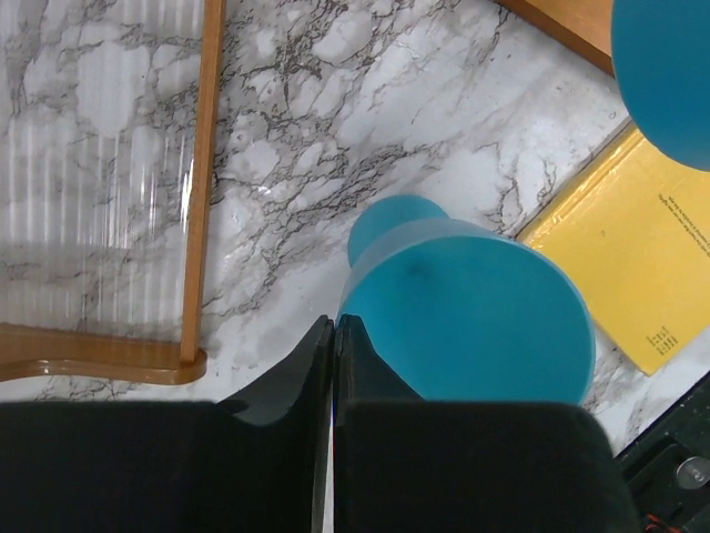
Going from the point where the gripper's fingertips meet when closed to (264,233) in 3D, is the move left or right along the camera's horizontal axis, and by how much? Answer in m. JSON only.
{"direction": "left", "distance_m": 0.056}

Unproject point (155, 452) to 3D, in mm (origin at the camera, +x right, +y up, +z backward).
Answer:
(-15, -13, -31)

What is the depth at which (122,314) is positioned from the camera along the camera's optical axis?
296 millimetres

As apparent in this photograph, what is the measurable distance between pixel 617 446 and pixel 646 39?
0.343m

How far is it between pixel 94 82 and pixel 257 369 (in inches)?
8.29

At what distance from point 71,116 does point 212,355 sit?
0.581 ft

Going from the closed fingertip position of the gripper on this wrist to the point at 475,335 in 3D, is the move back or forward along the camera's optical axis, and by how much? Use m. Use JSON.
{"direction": "forward", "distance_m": 0.031}

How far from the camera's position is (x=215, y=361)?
309 mm

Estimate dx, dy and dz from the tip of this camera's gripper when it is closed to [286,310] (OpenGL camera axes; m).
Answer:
(-0.043, -0.008, -0.154)

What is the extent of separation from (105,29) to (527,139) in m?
0.269

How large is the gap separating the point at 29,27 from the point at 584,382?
33.9cm

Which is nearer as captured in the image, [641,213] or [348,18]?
[348,18]

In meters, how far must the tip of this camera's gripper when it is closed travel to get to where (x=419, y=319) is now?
0.064

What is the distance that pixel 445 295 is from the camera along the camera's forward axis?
0.198 metres

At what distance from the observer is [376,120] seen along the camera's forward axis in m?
0.277

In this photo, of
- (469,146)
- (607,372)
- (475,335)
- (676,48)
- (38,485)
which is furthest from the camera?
(607,372)

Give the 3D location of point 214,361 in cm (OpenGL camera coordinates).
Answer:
(-10.3, -6.3, -30.9)

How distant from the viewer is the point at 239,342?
30.6 cm

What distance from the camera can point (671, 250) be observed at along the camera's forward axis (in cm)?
29.5

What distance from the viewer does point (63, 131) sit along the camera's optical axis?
0.876ft

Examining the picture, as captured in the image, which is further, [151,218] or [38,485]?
[151,218]

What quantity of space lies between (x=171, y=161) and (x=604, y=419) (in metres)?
0.368

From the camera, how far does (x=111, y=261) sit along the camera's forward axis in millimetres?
287

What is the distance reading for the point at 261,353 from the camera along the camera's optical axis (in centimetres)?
30.9

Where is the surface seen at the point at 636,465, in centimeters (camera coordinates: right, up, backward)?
(22.7, -15.8, -35.2)

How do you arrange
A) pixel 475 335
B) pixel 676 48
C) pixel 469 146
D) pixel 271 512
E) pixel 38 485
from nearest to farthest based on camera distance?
1. pixel 38 485
2. pixel 271 512
3. pixel 676 48
4. pixel 475 335
5. pixel 469 146

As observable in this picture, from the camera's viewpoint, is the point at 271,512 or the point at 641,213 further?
the point at 641,213
